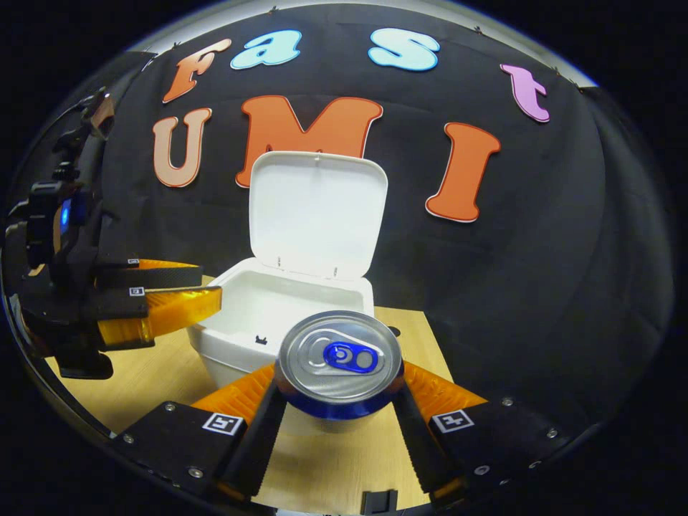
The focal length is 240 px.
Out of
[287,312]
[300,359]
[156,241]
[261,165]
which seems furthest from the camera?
[156,241]

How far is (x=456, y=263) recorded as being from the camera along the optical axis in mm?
598

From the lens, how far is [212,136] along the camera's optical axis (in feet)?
1.54

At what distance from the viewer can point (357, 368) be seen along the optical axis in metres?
0.10

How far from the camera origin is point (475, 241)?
0.55m

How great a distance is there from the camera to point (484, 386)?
2.232ft

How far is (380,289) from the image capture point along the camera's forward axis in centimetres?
68.3

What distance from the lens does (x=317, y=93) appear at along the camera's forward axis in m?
0.40

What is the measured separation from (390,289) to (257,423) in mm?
639

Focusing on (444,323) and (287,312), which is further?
(444,323)

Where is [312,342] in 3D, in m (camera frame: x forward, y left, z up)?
(0.106, 0.016, -0.048)

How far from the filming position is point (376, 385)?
0.09 m

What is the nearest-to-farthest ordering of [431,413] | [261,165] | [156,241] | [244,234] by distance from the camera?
[431,413] → [261,165] → [244,234] → [156,241]

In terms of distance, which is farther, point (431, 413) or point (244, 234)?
point (244, 234)

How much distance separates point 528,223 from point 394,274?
0.45 metres

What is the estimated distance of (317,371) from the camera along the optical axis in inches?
3.75

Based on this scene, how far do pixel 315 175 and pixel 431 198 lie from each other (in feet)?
1.12

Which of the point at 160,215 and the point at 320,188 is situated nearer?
the point at 320,188

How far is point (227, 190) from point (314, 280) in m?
0.43

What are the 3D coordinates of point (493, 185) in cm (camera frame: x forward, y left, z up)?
(46.0, -37.9, 21.1)

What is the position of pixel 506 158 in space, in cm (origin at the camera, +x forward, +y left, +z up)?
(41.3, -41.2, 28.9)

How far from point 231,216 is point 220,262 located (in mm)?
212

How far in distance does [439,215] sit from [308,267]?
0.38m
